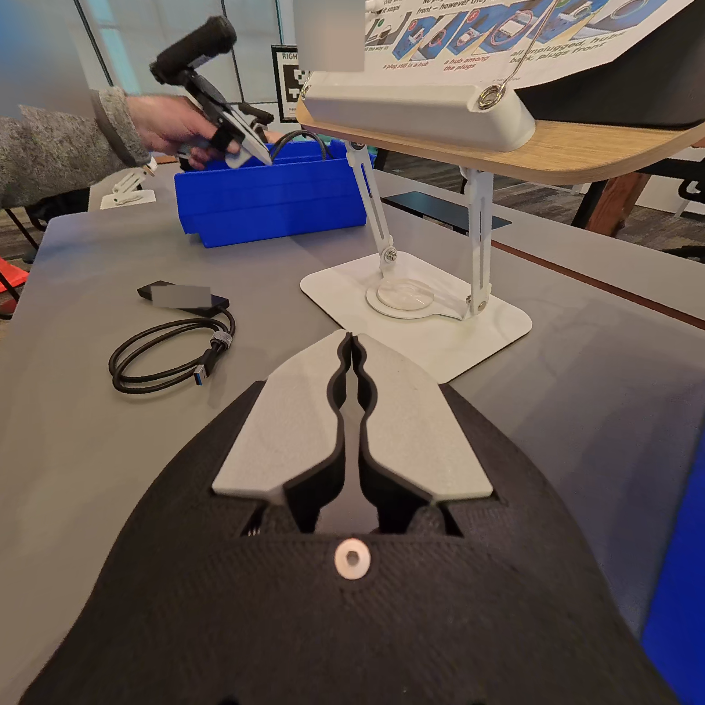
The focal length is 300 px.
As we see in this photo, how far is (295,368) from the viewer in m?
0.102

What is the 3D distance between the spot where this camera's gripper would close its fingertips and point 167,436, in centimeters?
16.0

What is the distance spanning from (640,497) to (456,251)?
13.66 inches

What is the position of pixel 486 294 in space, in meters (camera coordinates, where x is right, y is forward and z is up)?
(0.125, 0.276, 0.054)

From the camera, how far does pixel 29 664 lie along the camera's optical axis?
12.7 cm

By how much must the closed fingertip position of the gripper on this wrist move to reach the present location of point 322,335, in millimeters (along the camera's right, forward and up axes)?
(-30, 146, 9)

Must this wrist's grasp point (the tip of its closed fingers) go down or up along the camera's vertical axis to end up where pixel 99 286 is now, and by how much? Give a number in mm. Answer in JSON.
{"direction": "up", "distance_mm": 74}

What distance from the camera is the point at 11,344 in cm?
28.7

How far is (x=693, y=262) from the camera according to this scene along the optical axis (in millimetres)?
391

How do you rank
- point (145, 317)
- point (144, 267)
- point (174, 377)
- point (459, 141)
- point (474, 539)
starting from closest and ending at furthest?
1. point (474, 539)
2. point (459, 141)
3. point (174, 377)
4. point (145, 317)
5. point (144, 267)

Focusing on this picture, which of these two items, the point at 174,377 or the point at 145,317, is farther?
the point at 145,317

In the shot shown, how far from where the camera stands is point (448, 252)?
16.85 inches

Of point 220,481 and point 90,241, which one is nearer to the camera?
point 220,481

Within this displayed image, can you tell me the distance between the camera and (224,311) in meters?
0.311

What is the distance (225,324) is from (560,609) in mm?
317

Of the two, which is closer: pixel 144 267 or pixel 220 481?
pixel 220 481

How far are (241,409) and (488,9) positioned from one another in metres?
0.260

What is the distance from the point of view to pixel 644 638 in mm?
129

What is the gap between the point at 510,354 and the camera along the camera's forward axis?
266 mm

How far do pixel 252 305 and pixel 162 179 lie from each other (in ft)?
4.567

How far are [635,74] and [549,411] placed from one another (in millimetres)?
188

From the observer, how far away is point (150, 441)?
0.205 m

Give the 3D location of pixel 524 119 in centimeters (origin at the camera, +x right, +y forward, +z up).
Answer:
(7.8, 13.5, 10.6)

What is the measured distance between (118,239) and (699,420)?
0.725m

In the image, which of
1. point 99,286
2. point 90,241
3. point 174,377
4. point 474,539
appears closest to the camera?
point 474,539

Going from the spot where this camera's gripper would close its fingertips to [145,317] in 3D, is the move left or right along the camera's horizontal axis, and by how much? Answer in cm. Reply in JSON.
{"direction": "left", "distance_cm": 22.3}

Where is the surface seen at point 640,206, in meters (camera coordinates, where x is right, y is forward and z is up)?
(2.866, 2.943, 1.452)
